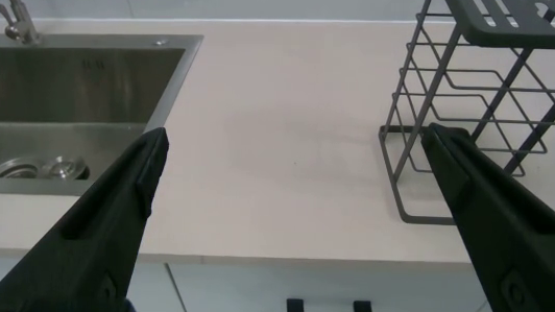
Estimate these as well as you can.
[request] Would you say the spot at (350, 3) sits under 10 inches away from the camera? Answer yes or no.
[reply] No
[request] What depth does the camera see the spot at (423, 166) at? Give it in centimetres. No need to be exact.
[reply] Approx. 42 centimetres
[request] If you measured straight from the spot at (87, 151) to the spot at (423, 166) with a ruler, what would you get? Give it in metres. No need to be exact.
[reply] Approx. 0.61 metres
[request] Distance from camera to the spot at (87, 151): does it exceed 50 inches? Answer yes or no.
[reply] No
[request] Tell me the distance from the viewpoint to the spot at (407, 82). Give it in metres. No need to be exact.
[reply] Approx. 0.57 metres
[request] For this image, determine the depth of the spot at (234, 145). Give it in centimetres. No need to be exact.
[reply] Approx. 45 centimetres
